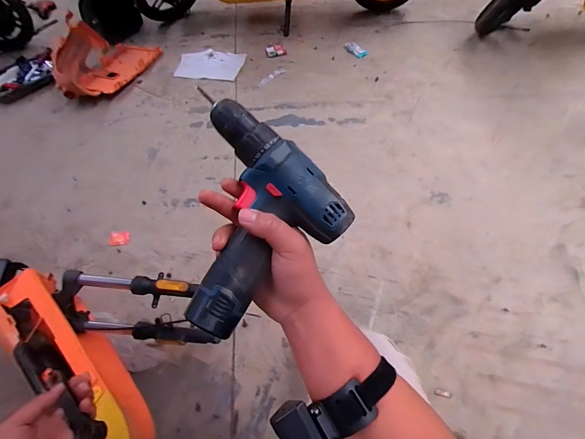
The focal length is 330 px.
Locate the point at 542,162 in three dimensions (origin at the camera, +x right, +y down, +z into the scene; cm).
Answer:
(91.6, -20.7, 122.4)

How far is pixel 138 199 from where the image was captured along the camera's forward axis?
1.113 metres

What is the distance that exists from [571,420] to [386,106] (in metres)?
1.195

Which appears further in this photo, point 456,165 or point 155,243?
point 456,165

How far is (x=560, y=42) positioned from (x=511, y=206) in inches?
46.95

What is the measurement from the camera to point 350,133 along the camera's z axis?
4.375 ft

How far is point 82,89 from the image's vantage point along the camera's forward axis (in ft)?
4.684

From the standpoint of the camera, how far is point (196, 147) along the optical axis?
1302mm

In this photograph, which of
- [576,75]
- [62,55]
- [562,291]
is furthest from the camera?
[576,75]

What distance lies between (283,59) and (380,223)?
1061mm

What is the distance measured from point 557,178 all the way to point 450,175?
1.164ft

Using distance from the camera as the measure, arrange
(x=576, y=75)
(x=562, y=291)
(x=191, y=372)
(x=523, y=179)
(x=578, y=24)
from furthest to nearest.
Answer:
(x=578, y=24) > (x=576, y=75) > (x=523, y=179) > (x=562, y=291) > (x=191, y=372)

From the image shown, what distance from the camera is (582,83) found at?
1484 mm

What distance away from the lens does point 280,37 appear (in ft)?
5.925

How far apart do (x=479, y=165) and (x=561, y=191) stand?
0.884 feet

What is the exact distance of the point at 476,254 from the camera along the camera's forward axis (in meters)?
1.054

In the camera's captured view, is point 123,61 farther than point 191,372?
Yes

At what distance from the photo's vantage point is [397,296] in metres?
0.968

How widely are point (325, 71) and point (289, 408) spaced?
155.4 centimetres

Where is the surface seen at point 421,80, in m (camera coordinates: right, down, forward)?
(0.600, -0.646, 1.553)

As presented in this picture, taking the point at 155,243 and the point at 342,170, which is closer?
the point at 155,243

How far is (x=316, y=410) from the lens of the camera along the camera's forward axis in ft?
1.022

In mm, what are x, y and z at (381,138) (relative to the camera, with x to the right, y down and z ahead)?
(351, -321, 1327)
